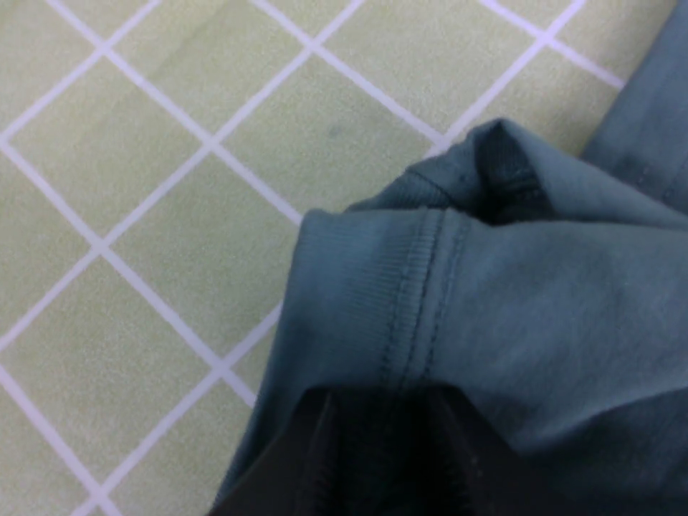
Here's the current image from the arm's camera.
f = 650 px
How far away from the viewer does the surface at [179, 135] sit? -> roughly 17.5 cm
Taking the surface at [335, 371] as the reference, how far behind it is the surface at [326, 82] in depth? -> roughly 6.1 cm
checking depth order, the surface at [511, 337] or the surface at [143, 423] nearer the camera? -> the surface at [511, 337]
